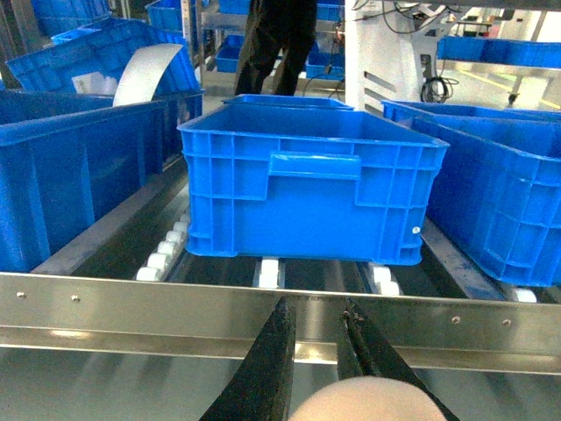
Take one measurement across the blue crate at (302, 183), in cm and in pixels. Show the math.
True size ~ 28.8 cm
Edge pixels: (190, 178), (430, 189)
Size in pixels = sqrt((430 - 190)**2 + (189 - 178)**2) = 240 px
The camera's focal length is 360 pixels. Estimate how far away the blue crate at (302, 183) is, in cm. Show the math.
Distance = focal length * true size / size in pixels = 360 * 28.8 / 240 = 43.2 cm
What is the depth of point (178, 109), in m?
0.91
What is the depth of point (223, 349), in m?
0.39
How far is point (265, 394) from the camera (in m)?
0.07
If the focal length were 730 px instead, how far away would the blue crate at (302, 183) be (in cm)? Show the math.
Distance = focal length * true size / size in pixels = 730 * 28.8 / 240 = 87.6 cm
